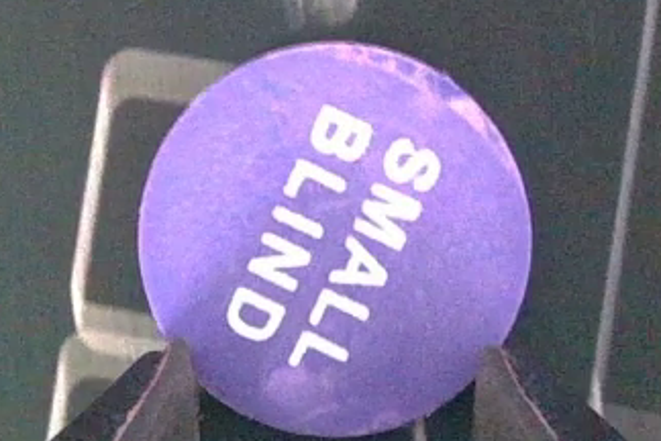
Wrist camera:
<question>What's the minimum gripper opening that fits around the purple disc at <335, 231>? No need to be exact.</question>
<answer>About 0.04 meters.</answer>
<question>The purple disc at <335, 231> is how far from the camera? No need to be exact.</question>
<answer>About 0.09 meters.</answer>
